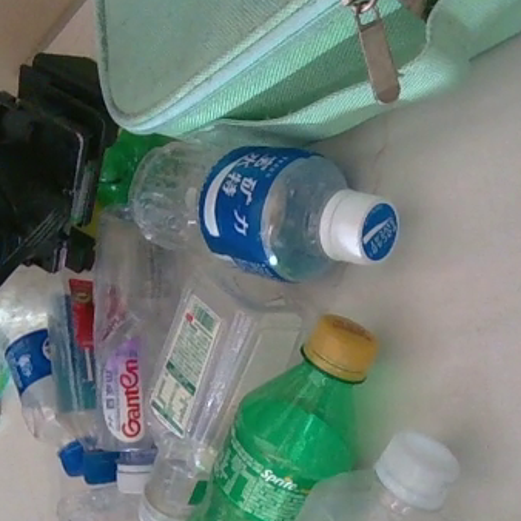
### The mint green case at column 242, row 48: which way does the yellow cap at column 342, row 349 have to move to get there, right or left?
Left.

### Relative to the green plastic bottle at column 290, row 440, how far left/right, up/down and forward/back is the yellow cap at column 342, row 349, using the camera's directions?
Right: 0.022 metres; up: 0.040 metres; back: 0.007 metres.

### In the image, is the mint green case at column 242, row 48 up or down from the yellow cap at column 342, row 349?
Up.

